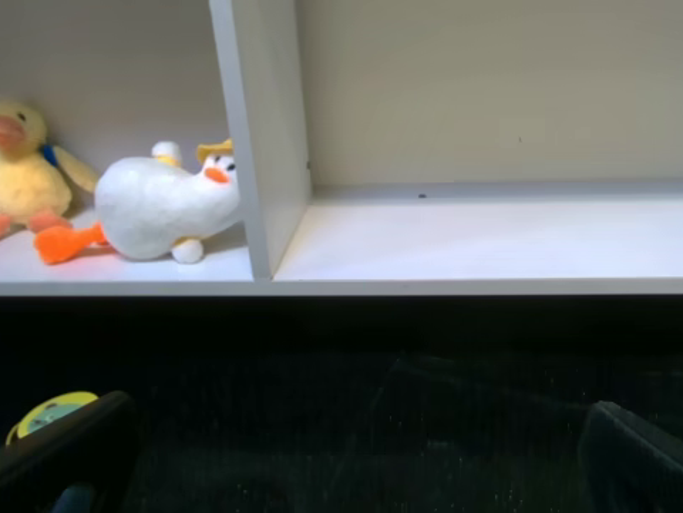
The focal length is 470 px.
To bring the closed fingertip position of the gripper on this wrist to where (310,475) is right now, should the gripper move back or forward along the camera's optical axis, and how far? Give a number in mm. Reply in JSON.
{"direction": "forward", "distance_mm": 175}

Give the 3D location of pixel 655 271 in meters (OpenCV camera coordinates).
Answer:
(0.220, 0.010, 0.313)

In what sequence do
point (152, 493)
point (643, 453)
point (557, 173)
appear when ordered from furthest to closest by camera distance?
point (557, 173) → point (152, 493) → point (643, 453)

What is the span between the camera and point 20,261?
396 mm

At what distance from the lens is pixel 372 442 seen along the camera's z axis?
0.943 ft

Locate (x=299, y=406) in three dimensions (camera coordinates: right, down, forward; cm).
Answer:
(-2.8, 10.3, 31.7)

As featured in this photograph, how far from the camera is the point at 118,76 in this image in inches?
18.22

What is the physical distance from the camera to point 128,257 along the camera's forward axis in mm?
388

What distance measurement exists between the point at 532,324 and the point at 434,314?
0.254ft

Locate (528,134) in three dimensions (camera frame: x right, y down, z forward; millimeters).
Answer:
(190, -123, 463)

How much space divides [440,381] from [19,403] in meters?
0.302

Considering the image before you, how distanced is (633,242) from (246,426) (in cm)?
31.9

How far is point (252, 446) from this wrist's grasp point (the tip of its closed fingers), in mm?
223

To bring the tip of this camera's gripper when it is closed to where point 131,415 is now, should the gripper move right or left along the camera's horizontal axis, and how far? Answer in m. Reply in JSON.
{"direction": "left", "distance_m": 0.048}

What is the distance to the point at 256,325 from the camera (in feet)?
1.285

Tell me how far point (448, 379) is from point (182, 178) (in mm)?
251

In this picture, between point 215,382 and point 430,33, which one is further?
point 430,33

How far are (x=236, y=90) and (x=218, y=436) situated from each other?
22.1 centimetres

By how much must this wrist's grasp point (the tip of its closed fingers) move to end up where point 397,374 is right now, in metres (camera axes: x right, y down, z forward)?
(0.036, 0.055, 0.237)

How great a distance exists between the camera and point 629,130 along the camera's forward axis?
451 millimetres

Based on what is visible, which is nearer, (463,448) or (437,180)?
(463,448)

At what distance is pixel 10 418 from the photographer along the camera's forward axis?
1.080ft

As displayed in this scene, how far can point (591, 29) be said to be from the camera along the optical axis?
417 mm

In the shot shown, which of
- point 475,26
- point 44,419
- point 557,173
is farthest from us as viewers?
point 557,173

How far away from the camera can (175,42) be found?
1.454 ft

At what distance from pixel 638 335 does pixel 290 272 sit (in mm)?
266

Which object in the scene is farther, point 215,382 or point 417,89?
point 417,89
